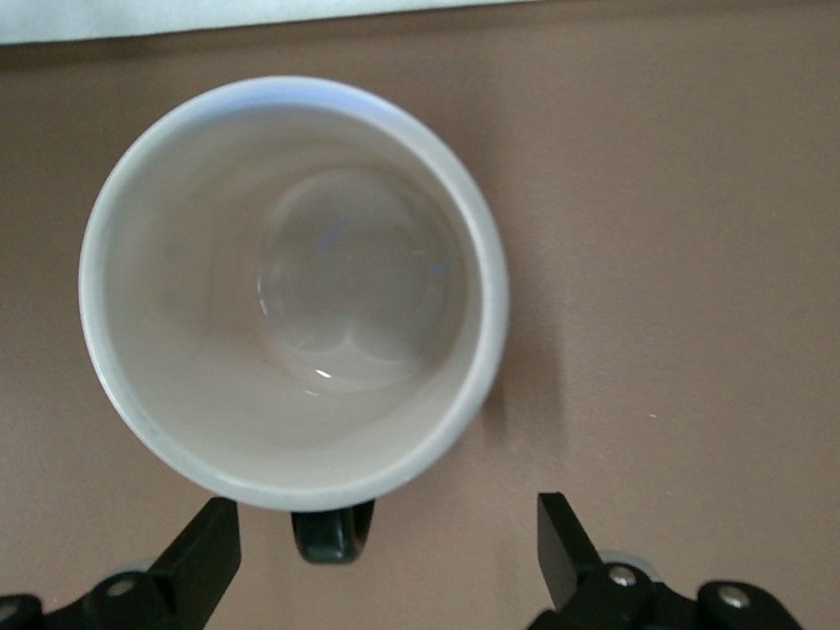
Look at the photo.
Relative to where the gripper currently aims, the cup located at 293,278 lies 4.0 cm to the left and 7.0 cm up.
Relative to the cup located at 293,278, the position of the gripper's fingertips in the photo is lower.
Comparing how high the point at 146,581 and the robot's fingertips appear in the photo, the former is lower.
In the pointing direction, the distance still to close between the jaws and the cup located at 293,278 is 4.5 cm.
